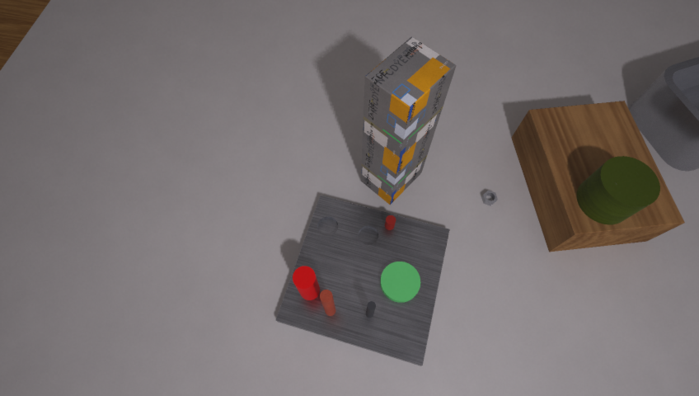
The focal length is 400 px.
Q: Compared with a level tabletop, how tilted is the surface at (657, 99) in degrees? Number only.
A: 90
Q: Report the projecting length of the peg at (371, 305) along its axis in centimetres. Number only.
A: 4.0
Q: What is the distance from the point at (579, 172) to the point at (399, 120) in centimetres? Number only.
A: 19.6
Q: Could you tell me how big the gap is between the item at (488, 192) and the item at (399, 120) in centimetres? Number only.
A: 6.6
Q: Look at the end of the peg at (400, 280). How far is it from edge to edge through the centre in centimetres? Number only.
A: 3.6
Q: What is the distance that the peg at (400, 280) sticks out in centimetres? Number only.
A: 0.7
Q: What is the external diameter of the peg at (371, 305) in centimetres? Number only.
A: 0.7
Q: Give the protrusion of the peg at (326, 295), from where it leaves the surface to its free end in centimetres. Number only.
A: 6.4
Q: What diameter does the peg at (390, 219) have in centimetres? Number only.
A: 0.9
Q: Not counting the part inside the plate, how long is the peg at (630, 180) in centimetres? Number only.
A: 3.8
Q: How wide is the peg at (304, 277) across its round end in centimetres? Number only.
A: 1.8
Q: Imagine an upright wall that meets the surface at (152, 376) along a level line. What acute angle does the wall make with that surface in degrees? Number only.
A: 90
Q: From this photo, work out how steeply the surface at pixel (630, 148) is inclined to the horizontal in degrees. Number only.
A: 0
